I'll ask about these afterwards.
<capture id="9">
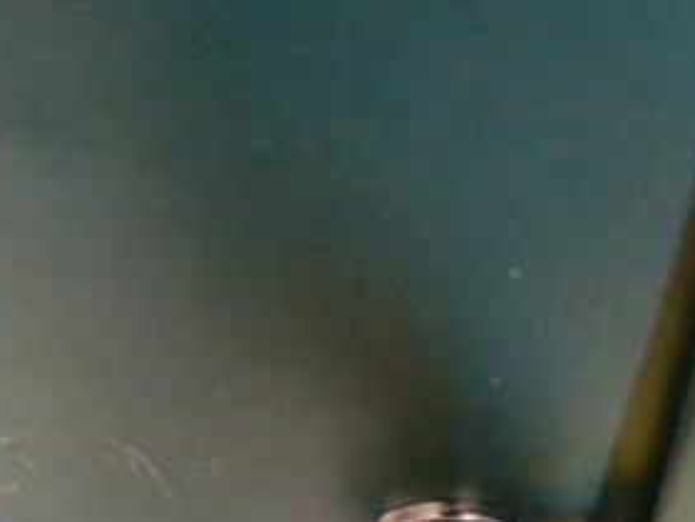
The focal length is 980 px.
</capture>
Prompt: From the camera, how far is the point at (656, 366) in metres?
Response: 0.059 m.

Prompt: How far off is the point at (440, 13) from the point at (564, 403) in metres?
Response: 0.032 m.

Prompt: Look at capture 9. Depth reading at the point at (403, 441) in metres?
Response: 0.072 m.

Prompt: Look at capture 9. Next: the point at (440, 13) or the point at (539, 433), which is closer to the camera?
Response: The point at (440, 13).

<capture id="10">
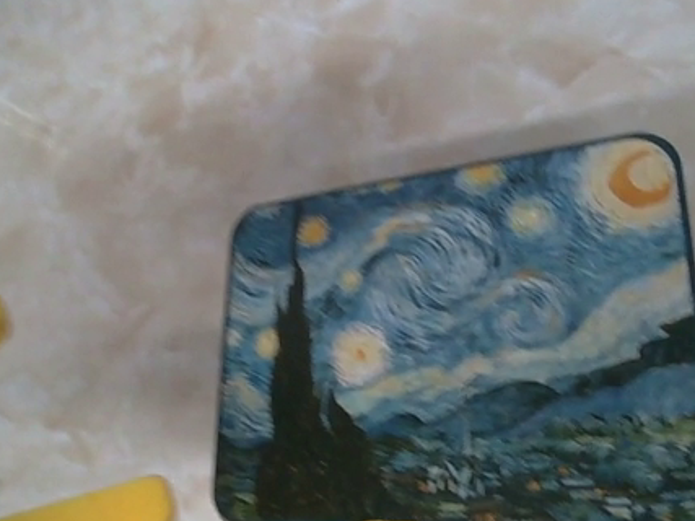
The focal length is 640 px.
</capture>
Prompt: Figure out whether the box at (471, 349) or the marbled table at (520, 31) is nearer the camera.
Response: The box.

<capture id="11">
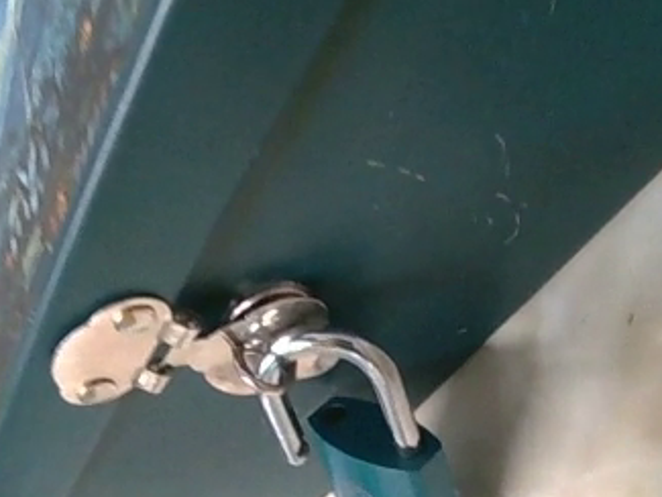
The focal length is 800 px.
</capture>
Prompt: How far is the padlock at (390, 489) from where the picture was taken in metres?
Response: 0.112 m.

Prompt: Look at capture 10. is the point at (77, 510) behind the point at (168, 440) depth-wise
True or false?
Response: False.

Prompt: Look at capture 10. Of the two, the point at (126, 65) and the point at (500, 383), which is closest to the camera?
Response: The point at (500, 383).

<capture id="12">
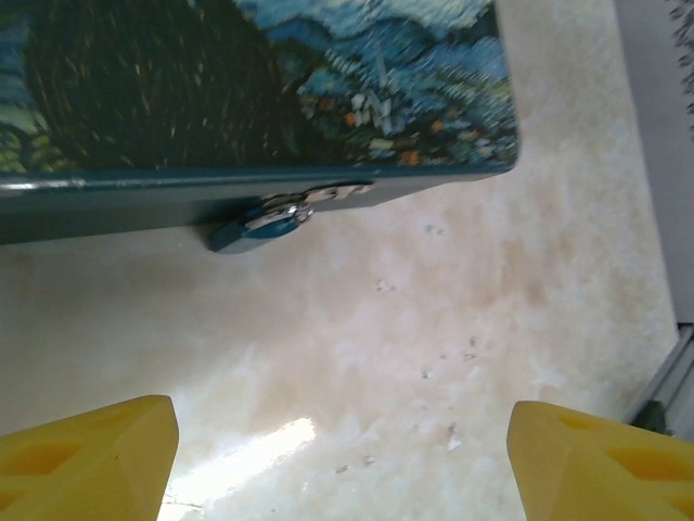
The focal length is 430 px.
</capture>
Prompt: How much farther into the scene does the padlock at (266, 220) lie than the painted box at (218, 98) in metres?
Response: 0.049 m.

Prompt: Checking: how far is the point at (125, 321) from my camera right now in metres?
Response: 0.137 m.

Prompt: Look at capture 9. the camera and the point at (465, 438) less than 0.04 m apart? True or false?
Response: False.

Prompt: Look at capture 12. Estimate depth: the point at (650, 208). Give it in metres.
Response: 0.511 m.

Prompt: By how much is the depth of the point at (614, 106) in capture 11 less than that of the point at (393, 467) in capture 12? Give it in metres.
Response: 0.106 m.

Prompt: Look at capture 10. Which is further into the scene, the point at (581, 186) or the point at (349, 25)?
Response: The point at (349, 25).

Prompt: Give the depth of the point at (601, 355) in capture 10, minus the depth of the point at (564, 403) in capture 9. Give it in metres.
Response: 0.129 m.

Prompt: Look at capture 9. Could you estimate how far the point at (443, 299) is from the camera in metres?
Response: 0.057 m.

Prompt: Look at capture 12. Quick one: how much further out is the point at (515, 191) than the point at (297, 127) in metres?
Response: 0.211 m.

